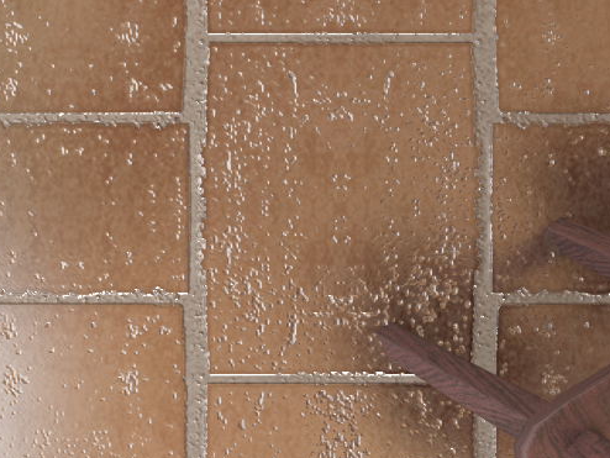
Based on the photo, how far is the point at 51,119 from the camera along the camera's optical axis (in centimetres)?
165

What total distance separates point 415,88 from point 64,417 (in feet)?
2.40

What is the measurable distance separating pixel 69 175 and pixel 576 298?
792 mm

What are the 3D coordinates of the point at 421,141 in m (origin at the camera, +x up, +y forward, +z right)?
(0.13, 1.68, 0.18)

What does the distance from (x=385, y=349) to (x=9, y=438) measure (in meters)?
0.59

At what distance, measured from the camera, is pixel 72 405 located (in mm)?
1642

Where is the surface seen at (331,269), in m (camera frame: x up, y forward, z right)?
(-0.06, 1.67, 0.04)

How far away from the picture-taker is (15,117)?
1.65 meters

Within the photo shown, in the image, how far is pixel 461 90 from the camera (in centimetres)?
169

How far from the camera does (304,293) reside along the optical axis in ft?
5.47

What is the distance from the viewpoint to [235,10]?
1.67 metres

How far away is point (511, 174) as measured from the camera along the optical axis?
1.69 meters

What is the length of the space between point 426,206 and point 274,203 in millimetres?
231

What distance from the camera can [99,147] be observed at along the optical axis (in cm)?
165

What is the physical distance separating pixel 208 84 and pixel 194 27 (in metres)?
0.09

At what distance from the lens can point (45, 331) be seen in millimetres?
1642

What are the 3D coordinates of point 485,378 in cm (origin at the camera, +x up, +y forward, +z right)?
(-17, 125, 20)

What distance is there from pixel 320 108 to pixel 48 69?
417 mm
